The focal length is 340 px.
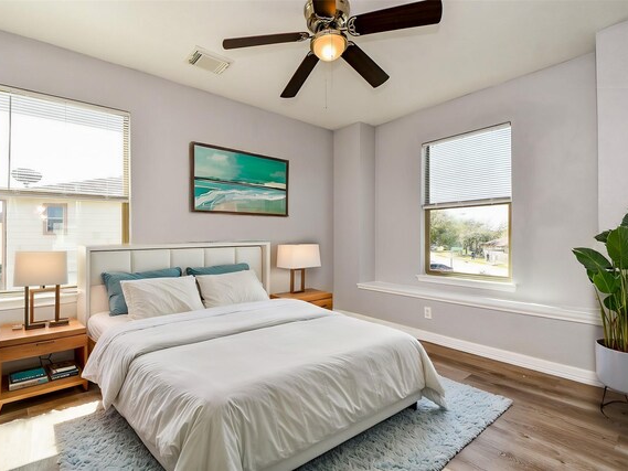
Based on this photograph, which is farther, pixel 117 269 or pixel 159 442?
pixel 117 269

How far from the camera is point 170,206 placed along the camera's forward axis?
3450 mm

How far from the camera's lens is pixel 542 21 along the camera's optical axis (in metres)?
2.57

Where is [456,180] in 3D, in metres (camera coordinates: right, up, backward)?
(1.69, 0.66, -4.07)

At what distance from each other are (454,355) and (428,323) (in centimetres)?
51

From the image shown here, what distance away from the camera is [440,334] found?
153 inches

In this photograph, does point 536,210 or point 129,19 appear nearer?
point 129,19

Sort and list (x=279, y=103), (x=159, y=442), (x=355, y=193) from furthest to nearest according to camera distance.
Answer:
(x=355, y=193)
(x=279, y=103)
(x=159, y=442)

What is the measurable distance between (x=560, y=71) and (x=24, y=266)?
15.8 feet

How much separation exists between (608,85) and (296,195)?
10.6 feet

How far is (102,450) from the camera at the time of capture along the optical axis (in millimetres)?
1887

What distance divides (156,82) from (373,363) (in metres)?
3.30

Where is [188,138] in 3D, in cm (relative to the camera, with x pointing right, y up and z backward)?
(-135, 104, -358)

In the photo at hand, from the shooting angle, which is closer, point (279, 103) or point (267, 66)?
point (267, 66)

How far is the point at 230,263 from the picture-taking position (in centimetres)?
374

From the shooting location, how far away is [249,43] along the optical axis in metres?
2.07

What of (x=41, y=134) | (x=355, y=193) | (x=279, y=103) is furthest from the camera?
(x=355, y=193)

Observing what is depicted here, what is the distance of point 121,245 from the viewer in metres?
3.00

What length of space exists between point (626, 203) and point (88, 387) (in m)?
4.39

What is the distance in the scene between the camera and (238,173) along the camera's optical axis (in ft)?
13.1

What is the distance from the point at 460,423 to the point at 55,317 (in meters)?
3.13

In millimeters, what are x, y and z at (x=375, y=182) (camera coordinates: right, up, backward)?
(883, 763, -4886)

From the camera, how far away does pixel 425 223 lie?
4.38m
